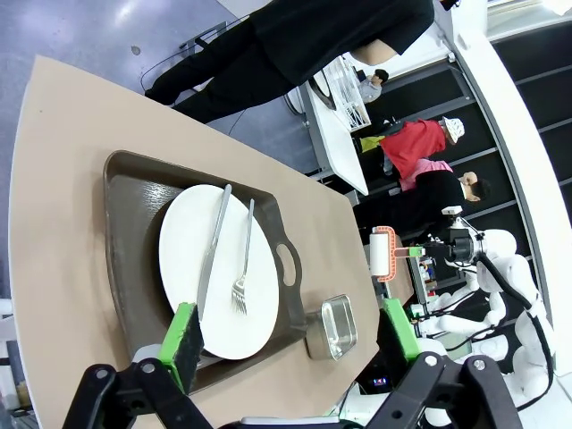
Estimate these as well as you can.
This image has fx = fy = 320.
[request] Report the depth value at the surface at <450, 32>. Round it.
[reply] About 322 centimeters.
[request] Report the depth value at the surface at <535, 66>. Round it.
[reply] About 291 centimeters.
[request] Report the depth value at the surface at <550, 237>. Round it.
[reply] About 284 centimeters.
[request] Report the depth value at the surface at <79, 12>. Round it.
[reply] About 127 centimeters.
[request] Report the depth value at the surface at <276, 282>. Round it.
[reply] About 56 centimeters.
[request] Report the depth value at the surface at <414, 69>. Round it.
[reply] About 377 centimeters.
